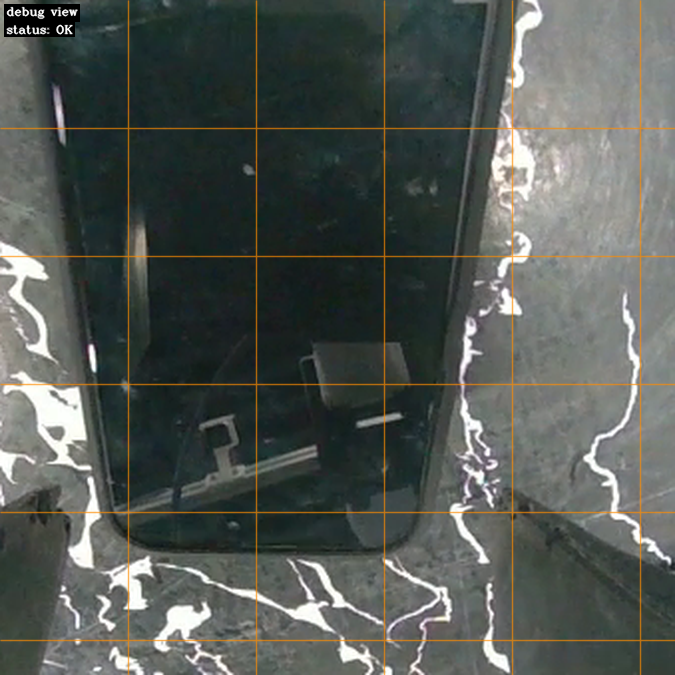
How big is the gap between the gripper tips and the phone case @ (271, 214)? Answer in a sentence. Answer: The distance separating the phone case @ (271, 214) from the fingertips is 5.4 cm.
